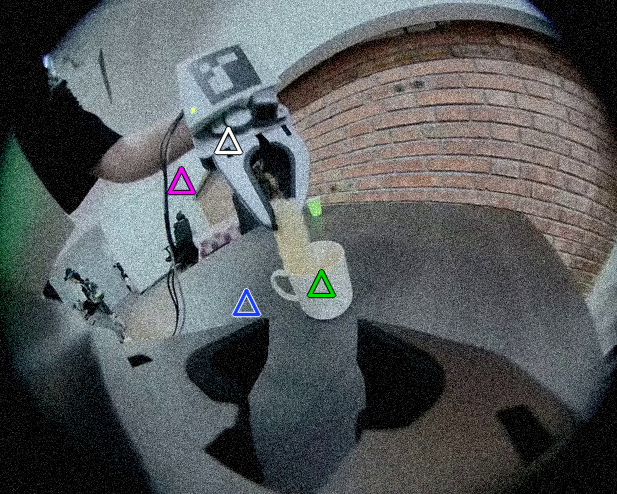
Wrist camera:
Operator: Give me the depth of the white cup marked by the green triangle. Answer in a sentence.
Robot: In camera coordinates, the white cup marked by the green triangle has a depth of 18.3 cm.
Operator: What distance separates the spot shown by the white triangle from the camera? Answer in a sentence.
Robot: The spot shown by the white triangle is at a depth of 11.7 cm.
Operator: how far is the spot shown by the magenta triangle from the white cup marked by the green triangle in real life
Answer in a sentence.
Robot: The direct distance between the white cup marked by the green triangle and the spot shown by the magenta triangle works out to 458.8 cm.
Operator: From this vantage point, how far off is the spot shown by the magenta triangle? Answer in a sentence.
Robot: The spot shown by the magenta triangle lies at roughly 282.2 cm from the camera.
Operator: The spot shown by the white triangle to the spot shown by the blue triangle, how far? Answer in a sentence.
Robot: The direct distance between the spot shown by the white triangle and the spot shown by the blue triangle works out to 30.6 cm.
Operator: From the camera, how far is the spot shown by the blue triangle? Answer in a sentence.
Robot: The spot shown by the blue triangle has a depth from the camera of 30.8 cm.
